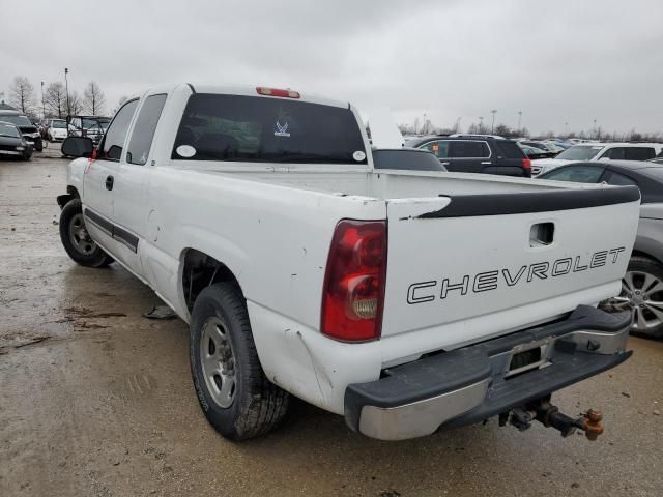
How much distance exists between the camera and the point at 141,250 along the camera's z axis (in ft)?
11.8

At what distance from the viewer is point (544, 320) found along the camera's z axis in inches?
99.1

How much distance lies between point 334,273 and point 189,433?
1.53 m

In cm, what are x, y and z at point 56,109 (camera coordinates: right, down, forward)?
(-3933, -1992, 7219)

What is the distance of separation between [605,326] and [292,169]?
2319 mm

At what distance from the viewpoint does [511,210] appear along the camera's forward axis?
2143 millimetres

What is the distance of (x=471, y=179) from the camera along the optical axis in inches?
149

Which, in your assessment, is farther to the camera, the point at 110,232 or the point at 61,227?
the point at 61,227

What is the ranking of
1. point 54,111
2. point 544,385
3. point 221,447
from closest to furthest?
point 544,385
point 221,447
point 54,111

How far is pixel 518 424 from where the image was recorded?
2.35 metres

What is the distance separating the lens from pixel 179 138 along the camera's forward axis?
347 cm

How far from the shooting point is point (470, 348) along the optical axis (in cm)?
221

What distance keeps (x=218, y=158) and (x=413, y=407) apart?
2398 millimetres

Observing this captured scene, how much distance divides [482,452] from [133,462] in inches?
72.3

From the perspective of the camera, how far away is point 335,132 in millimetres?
4121

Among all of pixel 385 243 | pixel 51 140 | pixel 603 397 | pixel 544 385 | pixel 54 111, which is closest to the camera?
pixel 385 243

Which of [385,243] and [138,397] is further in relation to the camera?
[138,397]

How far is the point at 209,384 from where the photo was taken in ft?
9.37

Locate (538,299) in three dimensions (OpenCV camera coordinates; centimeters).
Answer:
(101, 25, 246)

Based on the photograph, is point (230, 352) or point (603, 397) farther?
point (603, 397)

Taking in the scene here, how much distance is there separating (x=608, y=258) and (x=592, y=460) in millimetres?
1094

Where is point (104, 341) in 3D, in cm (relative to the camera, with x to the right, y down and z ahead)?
(-179, 73, 396)

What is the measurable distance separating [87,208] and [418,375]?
4.34 meters
